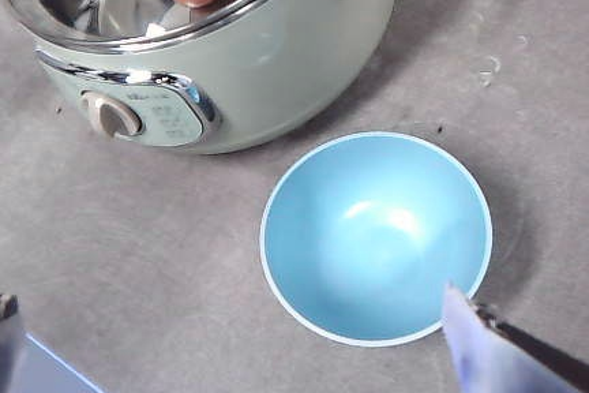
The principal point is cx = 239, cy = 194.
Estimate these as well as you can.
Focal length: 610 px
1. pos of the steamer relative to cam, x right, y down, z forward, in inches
(0.1, -2.9, 13.1)
